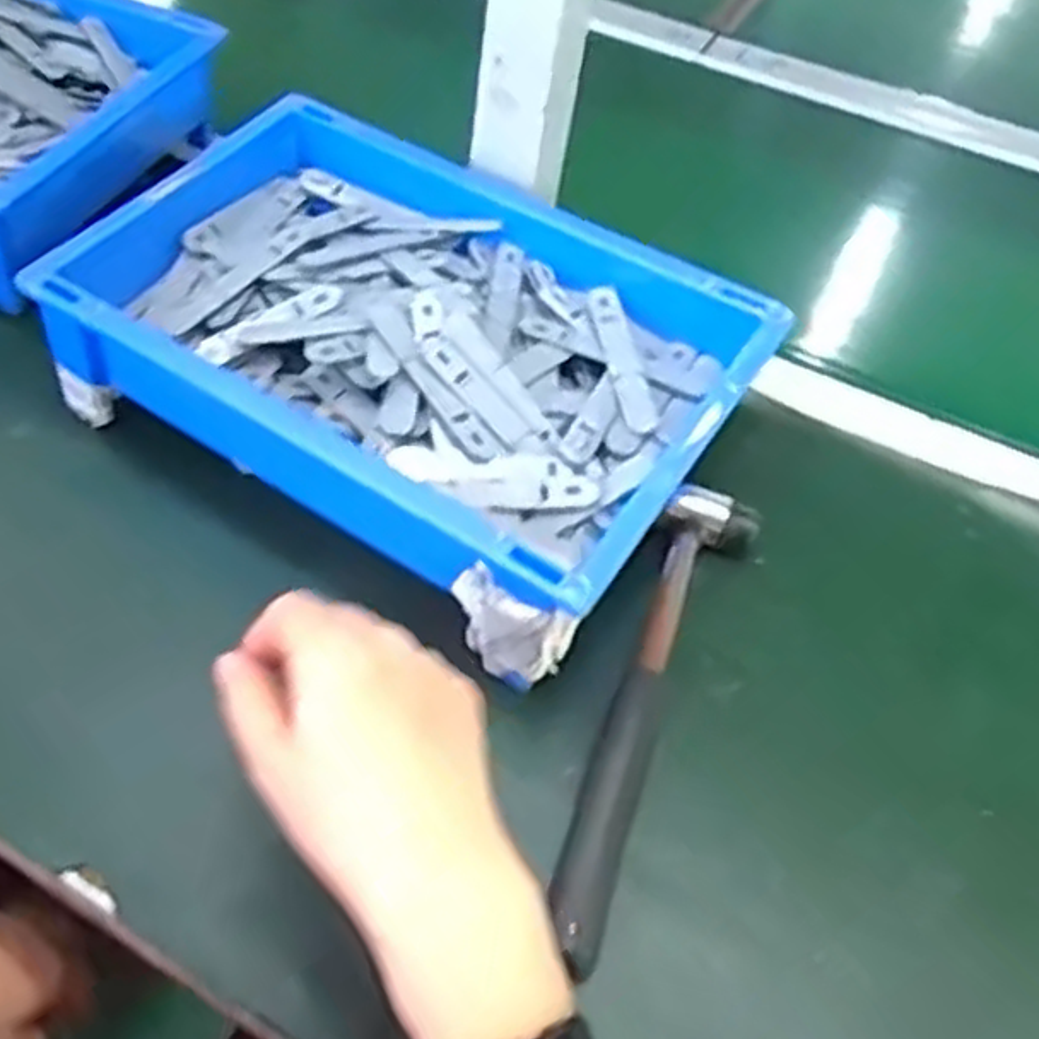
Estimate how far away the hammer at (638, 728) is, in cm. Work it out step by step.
Edge pixels: (733, 497), (562, 956)
Real span parallel to the image plane: about 20.8 cm
Span in pixels = sqrt((733 - 562)^2 + (956 - 497)^2) = 490 px
Focal length: about 1100 px
Distance = focal length * real span / span in pixels = 1100 * 20.8 / 490 = 46.7 cm
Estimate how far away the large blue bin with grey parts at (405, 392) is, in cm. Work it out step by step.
Edge pixels: (68, 240), (616, 578)
Real span parallel to the image plane: about 32.4 cm
Span in pixels = sqrt((616 - 68)^2 + (578 - 240)^2) = 644 px
Distance = focal length * real span / span in pixels = 1100 * 32.4 / 644 = 55.3 cm
